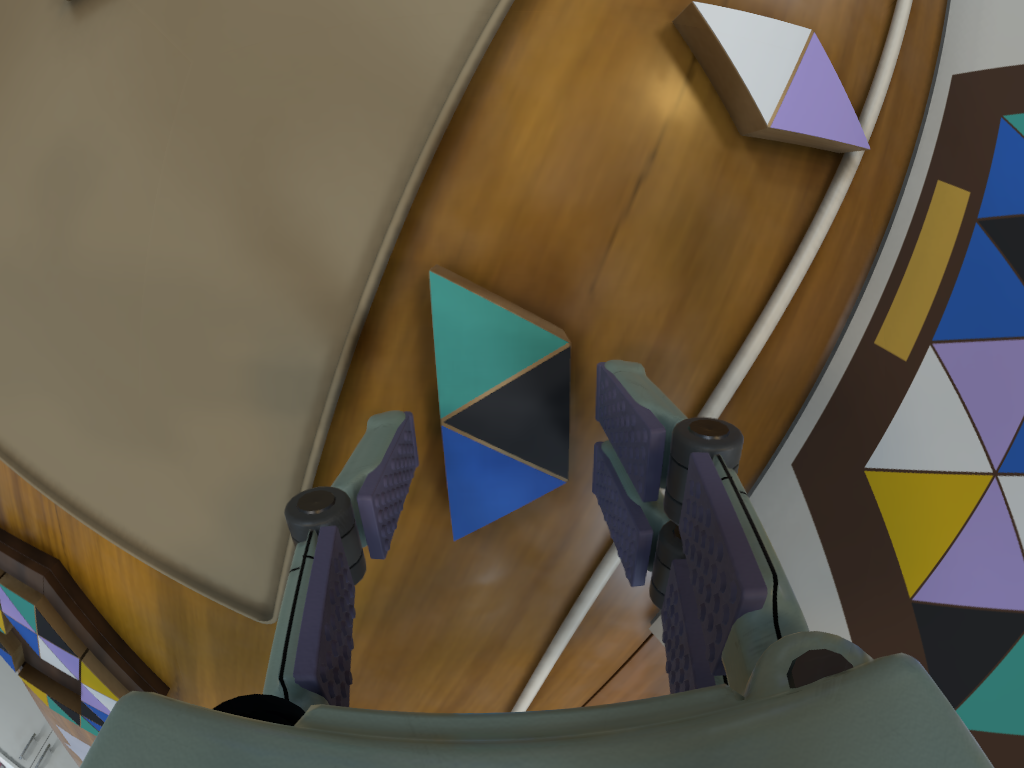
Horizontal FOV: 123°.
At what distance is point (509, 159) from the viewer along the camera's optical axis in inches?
5.71

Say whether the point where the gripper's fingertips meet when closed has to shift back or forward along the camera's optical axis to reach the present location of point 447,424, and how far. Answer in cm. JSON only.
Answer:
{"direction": "forward", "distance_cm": 2.5}

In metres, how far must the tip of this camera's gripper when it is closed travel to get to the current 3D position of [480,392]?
0.030

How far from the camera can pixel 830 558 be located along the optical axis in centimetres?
15.2

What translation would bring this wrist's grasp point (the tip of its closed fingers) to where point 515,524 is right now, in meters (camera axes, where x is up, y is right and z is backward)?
(-0.037, 0.003, -0.063)

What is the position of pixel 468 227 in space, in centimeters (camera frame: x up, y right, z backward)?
(5.2, -1.4, -15.2)

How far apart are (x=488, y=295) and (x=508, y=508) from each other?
2.93 inches

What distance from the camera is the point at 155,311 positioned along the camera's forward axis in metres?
0.151

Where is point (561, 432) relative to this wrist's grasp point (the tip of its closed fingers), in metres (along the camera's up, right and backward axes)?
(0.005, 0.018, -0.027)

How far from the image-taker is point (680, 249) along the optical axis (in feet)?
0.514

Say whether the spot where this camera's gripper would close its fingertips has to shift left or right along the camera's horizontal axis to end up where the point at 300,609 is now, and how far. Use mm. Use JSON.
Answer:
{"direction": "left", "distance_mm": 32}

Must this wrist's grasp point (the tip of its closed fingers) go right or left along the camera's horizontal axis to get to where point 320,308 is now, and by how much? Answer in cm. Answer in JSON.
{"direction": "left", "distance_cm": 6.5}

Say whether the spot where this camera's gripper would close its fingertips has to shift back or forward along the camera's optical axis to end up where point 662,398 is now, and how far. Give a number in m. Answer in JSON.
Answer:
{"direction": "back", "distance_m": 0.020}

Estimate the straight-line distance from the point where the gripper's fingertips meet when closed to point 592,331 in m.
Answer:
0.062

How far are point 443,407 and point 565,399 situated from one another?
39 millimetres

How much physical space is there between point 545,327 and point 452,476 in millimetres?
60

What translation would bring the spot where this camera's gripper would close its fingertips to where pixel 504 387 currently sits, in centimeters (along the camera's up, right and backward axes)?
(2.0, -0.1, -2.1)

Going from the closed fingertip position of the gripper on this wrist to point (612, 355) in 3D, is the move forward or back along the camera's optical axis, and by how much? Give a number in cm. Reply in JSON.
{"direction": "forward", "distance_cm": 4.0}

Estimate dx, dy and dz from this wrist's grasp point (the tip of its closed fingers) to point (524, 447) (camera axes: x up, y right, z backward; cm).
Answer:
(0.0, 0.6, -2.9)

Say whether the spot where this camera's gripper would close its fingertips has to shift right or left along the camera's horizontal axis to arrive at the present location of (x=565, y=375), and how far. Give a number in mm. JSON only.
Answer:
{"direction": "right", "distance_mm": 18}
